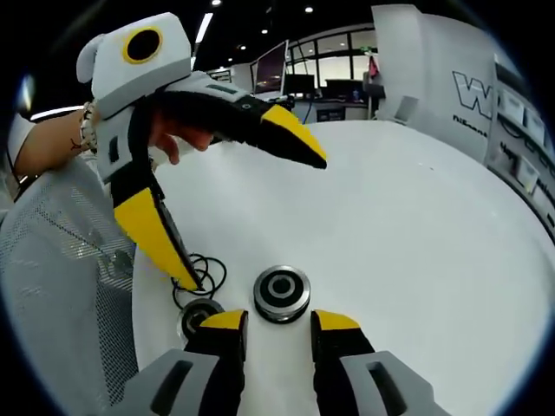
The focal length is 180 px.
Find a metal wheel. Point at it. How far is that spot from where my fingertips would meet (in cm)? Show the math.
Where the fingertips would meet: at (285, 305), depth ≈ 12.5 cm
Metal wheel: at (283, 293), depth ≈ 12.2 cm
Forward = object depth - fingertip depth = 12.2 - 12.5 = -0.3 cm
Right of the fingertips ≈ -0.2 cm
Down from the fingertips ≈ -1.1 cm
Total distance = √(forward² + right² + down²) = √((-0.3)² + (-0.2)² + (-1.1)²) = 1.2 cm
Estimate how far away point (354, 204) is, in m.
0.225
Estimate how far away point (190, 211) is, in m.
0.238
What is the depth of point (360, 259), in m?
0.160
